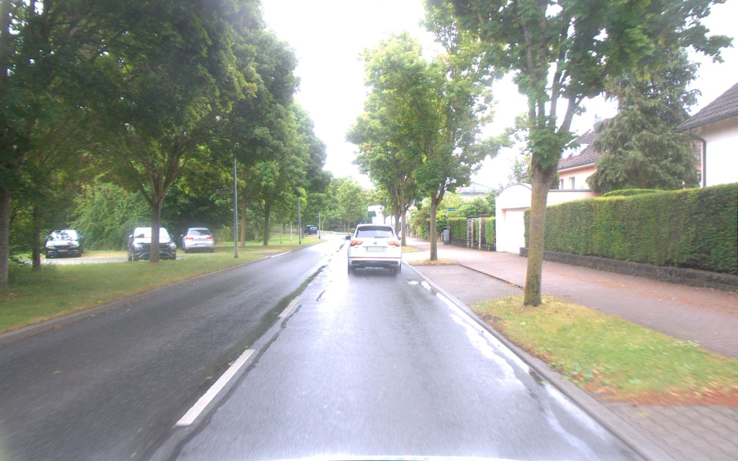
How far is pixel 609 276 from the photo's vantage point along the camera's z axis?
1738cm

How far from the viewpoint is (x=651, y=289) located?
527 inches

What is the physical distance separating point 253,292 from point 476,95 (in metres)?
13.1

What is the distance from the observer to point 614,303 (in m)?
11.3

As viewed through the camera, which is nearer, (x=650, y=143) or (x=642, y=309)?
(x=642, y=309)

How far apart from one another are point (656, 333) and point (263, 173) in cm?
3185

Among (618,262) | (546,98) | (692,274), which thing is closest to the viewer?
(546,98)

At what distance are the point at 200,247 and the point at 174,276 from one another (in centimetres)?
2039

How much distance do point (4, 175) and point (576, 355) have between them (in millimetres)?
11334

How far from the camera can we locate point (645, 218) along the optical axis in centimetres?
1666

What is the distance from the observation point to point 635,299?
11.6 meters

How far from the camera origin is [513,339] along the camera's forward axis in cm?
847

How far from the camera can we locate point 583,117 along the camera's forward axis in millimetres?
10943

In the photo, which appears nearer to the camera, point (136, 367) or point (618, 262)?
point (136, 367)

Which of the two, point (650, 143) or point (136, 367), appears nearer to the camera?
point (136, 367)

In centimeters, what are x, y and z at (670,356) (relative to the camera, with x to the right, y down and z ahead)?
(319, 133, 669)

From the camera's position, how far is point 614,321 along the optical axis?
8.98 metres

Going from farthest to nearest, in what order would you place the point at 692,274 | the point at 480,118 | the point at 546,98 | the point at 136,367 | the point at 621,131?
1. the point at 621,131
2. the point at 480,118
3. the point at 692,274
4. the point at 546,98
5. the point at 136,367

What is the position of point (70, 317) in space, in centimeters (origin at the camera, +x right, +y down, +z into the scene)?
(-484, 137, 985)

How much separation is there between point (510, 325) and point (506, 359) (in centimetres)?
206

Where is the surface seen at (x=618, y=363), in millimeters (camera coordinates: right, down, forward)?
(2539, 1365, 6481)

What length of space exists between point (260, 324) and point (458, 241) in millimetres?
39321

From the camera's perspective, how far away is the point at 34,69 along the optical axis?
1117 centimetres
